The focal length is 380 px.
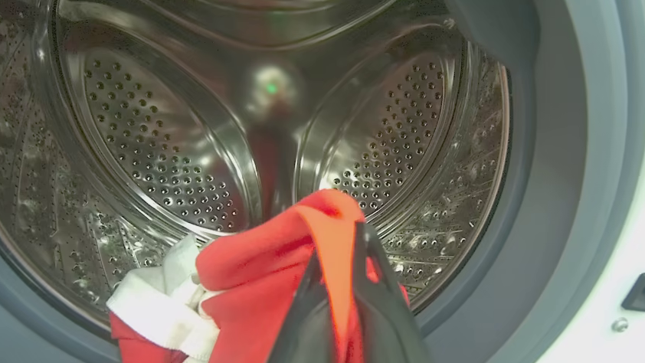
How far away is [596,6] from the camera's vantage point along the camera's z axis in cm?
10.0

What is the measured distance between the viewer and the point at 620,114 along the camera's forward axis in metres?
0.111

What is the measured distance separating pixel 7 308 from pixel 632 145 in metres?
0.308

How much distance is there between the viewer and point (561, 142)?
0.434ft

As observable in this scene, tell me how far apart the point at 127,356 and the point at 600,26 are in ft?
0.919

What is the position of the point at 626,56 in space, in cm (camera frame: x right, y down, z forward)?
(9.2, -3.8, 10.4)

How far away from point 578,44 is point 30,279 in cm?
30.5

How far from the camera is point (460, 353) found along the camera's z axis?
0.625 feet

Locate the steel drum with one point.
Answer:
(163, 135)

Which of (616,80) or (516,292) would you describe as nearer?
(616,80)

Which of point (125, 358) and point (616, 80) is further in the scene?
point (125, 358)

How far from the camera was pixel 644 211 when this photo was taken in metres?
0.133

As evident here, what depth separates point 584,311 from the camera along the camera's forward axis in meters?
0.154

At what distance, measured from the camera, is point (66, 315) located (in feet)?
0.786

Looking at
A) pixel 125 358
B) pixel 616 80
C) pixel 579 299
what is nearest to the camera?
pixel 616 80

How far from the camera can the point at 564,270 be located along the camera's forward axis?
141 mm

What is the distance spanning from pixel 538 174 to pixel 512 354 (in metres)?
0.082

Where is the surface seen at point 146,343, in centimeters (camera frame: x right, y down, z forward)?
(-10.7, 10.0, 23.5)
